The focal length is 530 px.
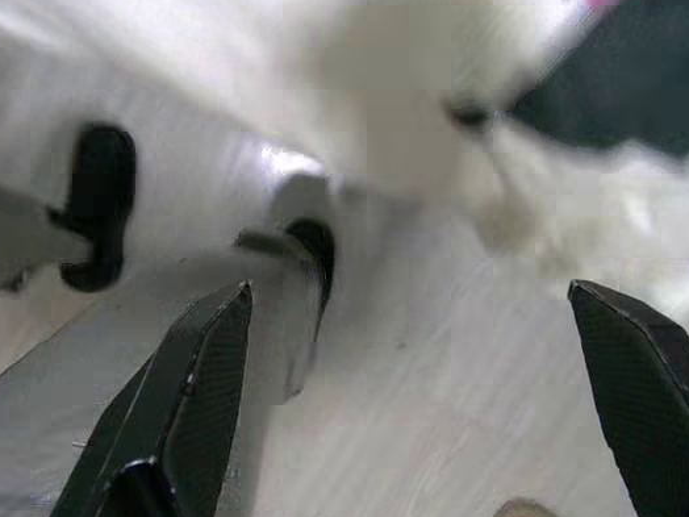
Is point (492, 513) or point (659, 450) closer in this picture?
point (659, 450)

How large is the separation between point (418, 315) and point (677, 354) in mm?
566

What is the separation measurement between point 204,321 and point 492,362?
584 millimetres

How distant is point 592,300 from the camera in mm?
103

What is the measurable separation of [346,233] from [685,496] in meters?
0.561

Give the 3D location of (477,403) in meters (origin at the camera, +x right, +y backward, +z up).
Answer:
(0.161, -0.645, -0.174)

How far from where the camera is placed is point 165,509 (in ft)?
0.243

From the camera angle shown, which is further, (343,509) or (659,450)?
(343,509)

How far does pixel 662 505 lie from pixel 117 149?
2.014 ft

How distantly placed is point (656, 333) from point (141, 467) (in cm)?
7.8

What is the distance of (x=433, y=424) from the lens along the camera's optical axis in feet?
2.162

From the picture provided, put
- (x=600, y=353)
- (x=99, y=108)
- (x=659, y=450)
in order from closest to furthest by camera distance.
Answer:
(x=659, y=450) < (x=600, y=353) < (x=99, y=108)

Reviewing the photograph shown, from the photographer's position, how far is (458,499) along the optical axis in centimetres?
67.7

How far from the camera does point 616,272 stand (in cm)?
16.6

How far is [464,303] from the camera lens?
2.065 ft

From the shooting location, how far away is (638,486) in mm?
86

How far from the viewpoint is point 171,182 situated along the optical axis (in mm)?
622

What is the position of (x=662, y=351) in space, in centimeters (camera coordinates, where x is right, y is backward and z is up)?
(4.9, -8.0, -1.4)

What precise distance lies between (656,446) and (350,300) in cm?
57.3

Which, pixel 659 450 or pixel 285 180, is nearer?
pixel 659 450

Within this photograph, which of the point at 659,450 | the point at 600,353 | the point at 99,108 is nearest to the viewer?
the point at 659,450

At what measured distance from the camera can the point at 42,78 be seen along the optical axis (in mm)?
605

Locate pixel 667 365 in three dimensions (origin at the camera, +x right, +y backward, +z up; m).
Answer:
(0.048, -0.078, -0.016)
